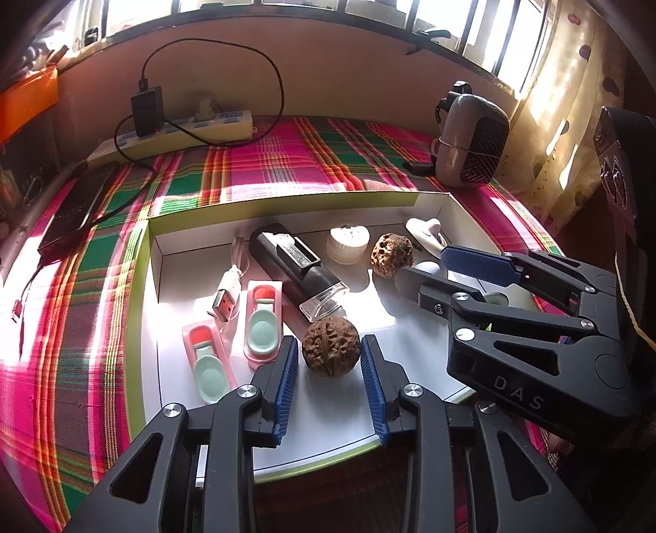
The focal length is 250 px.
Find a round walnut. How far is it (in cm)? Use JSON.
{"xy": [332, 346], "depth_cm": 11.1}
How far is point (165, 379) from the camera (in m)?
0.104
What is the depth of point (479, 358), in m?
0.069
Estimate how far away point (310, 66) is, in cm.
31.7
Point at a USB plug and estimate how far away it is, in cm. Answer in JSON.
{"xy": [226, 297], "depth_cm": 12.4}
